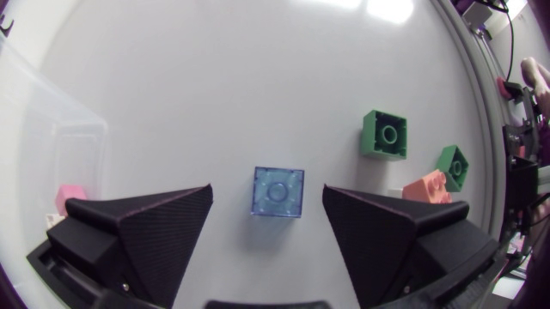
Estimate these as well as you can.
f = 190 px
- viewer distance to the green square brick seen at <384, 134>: 126 mm
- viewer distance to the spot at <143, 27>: 176 mm
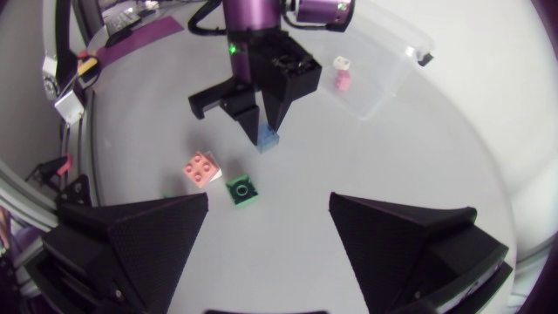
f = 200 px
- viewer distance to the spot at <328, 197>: 257 mm
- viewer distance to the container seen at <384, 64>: 238 mm
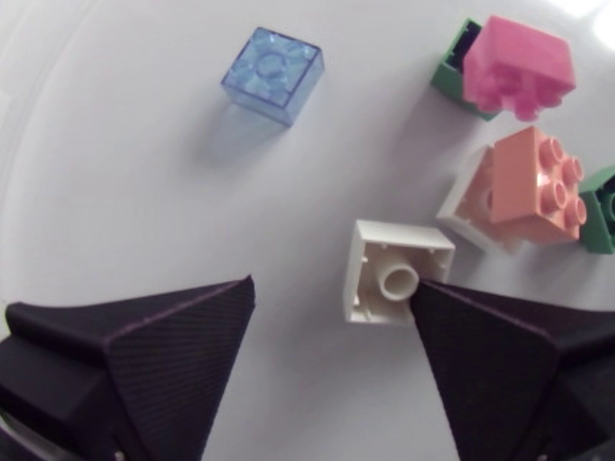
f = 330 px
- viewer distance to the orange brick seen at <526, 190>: 82 mm
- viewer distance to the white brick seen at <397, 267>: 95 mm
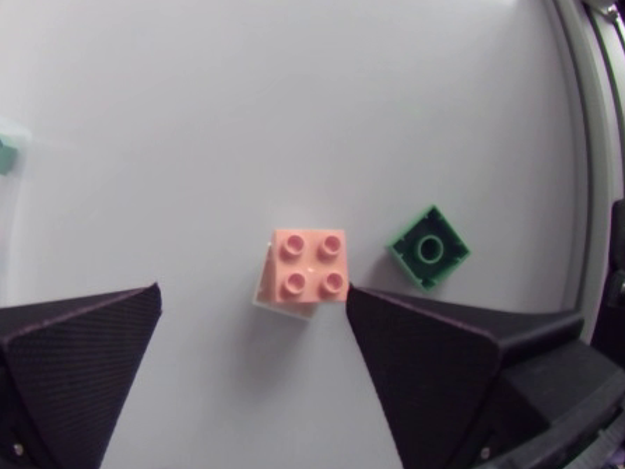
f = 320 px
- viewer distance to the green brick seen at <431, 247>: 152 mm
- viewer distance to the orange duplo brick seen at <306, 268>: 133 mm
